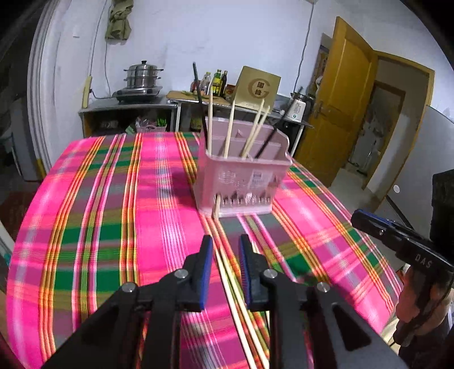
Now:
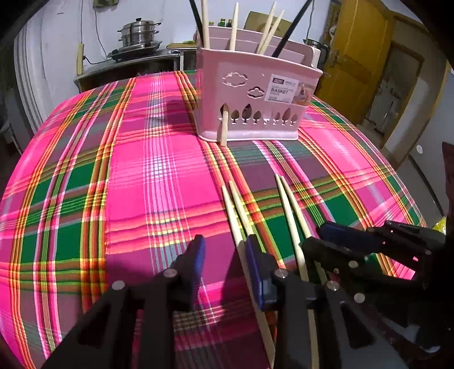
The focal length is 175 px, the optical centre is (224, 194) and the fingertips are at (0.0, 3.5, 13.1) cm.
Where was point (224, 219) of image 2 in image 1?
[217, 272]
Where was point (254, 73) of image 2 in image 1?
[240, 171]
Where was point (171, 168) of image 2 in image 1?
[181, 236]
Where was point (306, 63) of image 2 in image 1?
[281, 153]
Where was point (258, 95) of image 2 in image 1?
[242, 185]
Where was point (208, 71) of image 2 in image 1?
[209, 171]
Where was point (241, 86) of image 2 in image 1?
[230, 180]
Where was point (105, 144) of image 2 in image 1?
[127, 207]
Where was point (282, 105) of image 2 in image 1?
[260, 190]
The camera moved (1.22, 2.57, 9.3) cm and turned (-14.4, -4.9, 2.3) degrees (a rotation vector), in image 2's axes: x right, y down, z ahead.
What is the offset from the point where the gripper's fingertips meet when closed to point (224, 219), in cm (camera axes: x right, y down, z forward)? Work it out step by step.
Match in image 1: (217, 272)
Lens distortion: too large to triangulate
Depth by eye ≈ 14.1 cm
Right of the camera = (x - centre x) × depth / focal length = (224 - 224) × 14.1 / 175 = 0.0 cm
Down from the camera = (y - centre y) × depth / focal length = (219 - 194) × 14.1 / 175 = 2.0 cm
Offset = (right, down, depth) - fingertips = (0.0, 2.0, 14.1) - (0.0, 3.5, 13.1) = (0.0, -1.5, 1.0) cm
Is that point where the fingertips would close? maybe
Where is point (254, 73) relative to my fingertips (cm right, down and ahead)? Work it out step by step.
Match in image 1: (240, 171)
Lens distortion: too large to triangulate
Depth by eye ≈ 14.4 cm
Right of the camera ≈ 3.0 cm
Down from the camera ≈ -12.2 cm
Offset = (right, down, depth) - fingertips = (3.0, -12.2, 14.4) - (0.0, 3.5, 13.1) = (3.0, -15.7, 1.3) cm
Is that point where the fingertips would close? no
